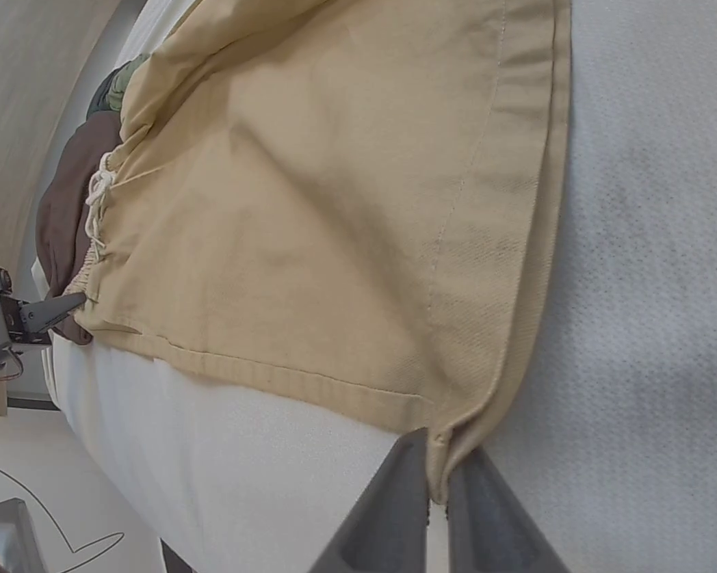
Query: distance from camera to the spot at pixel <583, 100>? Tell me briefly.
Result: Around 85 millimeters.
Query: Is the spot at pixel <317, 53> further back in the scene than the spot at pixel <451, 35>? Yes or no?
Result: Yes.
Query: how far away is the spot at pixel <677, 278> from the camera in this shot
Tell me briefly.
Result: Around 66 millimeters.
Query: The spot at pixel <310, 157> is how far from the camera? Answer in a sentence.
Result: The spot at pixel <310, 157> sits about 143 millimeters away.
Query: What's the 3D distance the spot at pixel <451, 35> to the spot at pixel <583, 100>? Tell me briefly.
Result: Roughly 62 millimeters in a straight line.
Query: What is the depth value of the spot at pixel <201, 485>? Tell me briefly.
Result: 195 millimeters from the camera.
